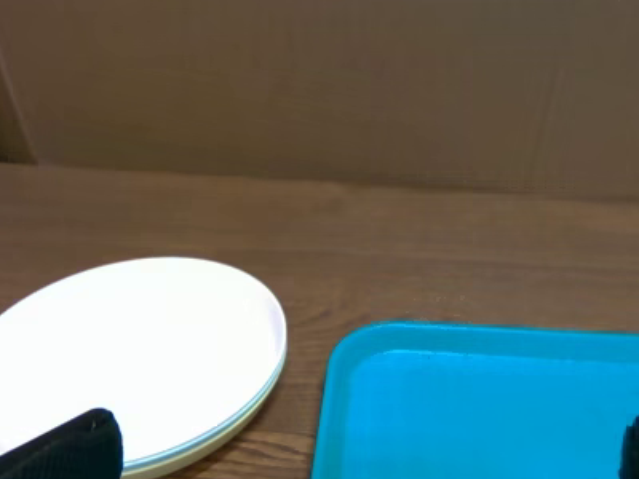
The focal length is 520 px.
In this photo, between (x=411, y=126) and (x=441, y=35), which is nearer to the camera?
(x=441, y=35)

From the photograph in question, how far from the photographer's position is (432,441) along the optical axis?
0.944ft

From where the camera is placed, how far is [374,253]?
479 mm

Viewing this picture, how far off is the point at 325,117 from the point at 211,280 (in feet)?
0.93

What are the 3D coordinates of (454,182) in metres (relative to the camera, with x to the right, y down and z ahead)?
(0.162, -0.068, 0.610)

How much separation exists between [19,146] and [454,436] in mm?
662

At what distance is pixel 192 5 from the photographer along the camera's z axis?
0.56 meters

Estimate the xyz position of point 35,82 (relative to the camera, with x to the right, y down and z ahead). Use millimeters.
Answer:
(-333, -186, 654)

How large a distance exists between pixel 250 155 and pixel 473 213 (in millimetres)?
277

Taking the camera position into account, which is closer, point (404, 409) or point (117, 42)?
point (404, 409)

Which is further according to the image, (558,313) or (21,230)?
(21,230)

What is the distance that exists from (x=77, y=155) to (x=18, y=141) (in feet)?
0.25

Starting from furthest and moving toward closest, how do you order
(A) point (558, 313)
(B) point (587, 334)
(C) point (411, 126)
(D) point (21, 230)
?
(C) point (411, 126)
(D) point (21, 230)
(A) point (558, 313)
(B) point (587, 334)

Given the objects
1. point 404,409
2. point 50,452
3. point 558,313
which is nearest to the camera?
point 50,452

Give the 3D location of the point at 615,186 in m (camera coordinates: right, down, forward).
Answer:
(0.349, -0.064, 0.579)

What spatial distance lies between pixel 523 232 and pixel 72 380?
16.30 inches

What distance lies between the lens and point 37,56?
0.64m

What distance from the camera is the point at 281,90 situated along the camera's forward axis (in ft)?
1.95

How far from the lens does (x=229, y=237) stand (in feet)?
1.66

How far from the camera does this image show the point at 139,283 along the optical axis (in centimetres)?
39.3

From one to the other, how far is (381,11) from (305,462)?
43.6cm

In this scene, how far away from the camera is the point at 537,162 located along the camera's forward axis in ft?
1.90

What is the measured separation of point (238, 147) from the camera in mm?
642
